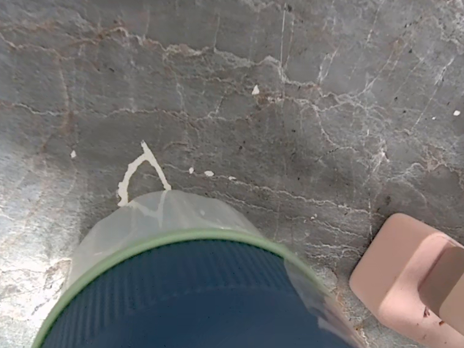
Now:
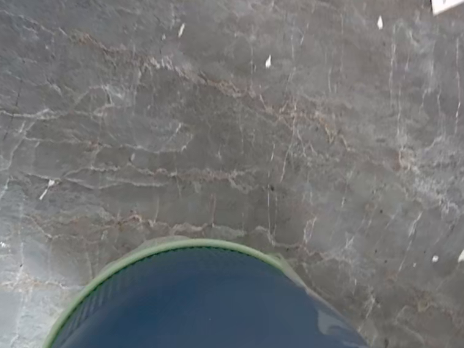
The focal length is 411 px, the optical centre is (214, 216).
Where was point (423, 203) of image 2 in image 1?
[458, 46]
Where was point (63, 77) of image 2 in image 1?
out of view
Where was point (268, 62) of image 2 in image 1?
out of view
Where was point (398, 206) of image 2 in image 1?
[430, 46]
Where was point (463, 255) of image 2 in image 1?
out of view
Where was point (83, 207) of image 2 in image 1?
[53, 9]
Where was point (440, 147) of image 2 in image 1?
out of view
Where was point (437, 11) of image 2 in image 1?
out of view
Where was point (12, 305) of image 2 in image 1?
out of view
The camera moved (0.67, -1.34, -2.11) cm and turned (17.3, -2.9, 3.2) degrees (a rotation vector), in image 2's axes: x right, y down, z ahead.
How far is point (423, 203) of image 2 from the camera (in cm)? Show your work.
Same point in image 1: (458, 46)
Lens distortion: small, but non-square pixels can throw off triangulation
Depth ~ 19.9 cm
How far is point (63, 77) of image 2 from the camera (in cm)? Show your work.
Same point in image 1: out of view, so can't triangulate
Depth ~ 16.1 cm
